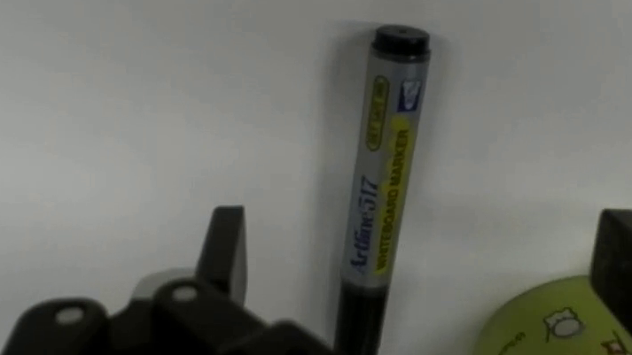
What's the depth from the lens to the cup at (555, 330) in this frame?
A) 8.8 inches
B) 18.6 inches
A) 8.8 inches
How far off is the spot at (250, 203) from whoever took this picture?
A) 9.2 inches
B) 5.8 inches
A) 9.2 inches
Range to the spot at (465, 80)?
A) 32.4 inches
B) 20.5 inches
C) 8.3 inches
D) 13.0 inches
C) 8.3 inches
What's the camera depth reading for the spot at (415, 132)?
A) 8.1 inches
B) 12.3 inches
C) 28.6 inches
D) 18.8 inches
A) 8.1 inches
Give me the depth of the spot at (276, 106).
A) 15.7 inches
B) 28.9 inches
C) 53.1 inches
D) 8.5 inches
D) 8.5 inches
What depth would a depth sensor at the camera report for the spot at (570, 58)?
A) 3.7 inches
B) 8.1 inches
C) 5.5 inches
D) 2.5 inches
B) 8.1 inches
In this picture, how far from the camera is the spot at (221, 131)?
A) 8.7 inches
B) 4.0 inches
A) 8.7 inches
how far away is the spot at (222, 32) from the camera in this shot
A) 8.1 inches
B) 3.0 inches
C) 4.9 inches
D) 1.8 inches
A) 8.1 inches
